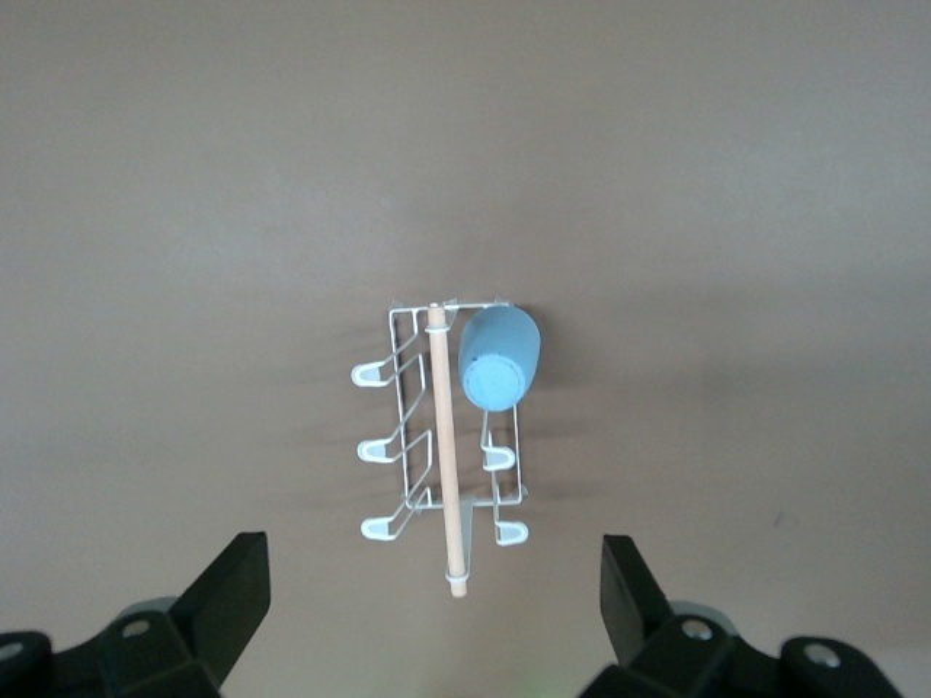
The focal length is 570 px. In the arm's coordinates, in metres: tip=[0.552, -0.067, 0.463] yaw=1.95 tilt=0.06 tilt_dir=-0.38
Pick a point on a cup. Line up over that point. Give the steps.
Cup: at (498, 362)
Spot straight below the gripper: (472, 382)
Gap right in the image ≈ 0.022 m
Gap up in the image ≈ 0.016 m
Image right, in the arm's axes = (cos(yaw), sin(yaw)) = (cos(1.95), sin(1.95)) = (-0.370, 0.929)
Image up, in the arm's axes = (-sin(yaw), cos(yaw)) = (-0.929, -0.370)
Move = gap right × image right + gap up × image up = 0.022 × (-0.370, 0.929) + 0.016 × (-0.929, -0.370) = (-0.023, 0.015) m
New position = tip + move = (0.552, -0.067) + (-0.023, 0.015) = (0.529, -0.052) m
Length of the move = √((-0.023)² + 0.015²) = 0.027 m
Lined up before the move (within 0.02 m)? 0.027 ≥ 0.02, so no
